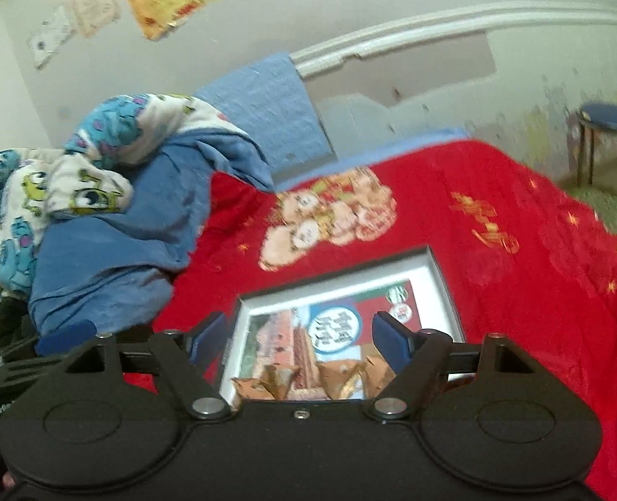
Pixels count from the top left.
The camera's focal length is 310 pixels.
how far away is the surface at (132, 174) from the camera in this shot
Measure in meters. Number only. 0.765
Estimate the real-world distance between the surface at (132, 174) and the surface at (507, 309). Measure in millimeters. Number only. 917
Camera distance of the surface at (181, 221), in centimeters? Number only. 77.4
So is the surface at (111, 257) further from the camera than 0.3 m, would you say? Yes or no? yes
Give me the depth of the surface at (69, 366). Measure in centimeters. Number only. 6.3
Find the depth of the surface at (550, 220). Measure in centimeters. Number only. 40.4
